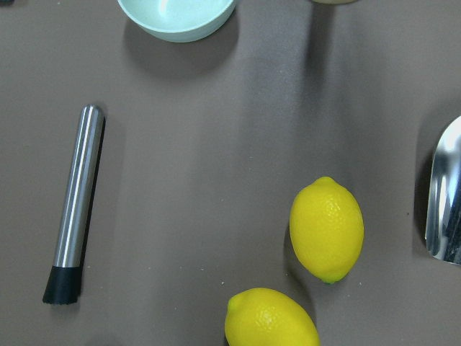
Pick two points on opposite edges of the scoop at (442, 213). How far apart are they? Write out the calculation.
True span: about 12.0 cm
Edges: (442, 133), (442, 259)
Span in pixels = 259 - 133 = 126 px
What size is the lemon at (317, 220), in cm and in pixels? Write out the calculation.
True span: about 7.2 cm
Edges: (295, 198), (356, 259)
Span in pixels = sqrt((356 - 295)^2 + (259 - 198)^2) = 86 px
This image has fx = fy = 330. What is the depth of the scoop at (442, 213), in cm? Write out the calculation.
Depth = focal length * true span / span in pixels = 330 * 12.0 / 126 = 31.4 cm
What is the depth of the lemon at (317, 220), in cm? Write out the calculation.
Depth = focal length * true span / span in pixels = 330 * 7.2 / 86 = 27.6 cm
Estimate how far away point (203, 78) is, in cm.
37.5
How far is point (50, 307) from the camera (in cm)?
34.7
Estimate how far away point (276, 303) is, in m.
0.280
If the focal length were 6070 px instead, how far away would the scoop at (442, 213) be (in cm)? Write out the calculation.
Depth = focal length * true span / span in pixels = 6070 * 12.0 / 126 = 578.1 cm
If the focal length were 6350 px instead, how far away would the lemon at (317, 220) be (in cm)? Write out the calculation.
Depth = focal length * true span / span in pixels = 6350 * 7.2 / 86 = 531.6 cm
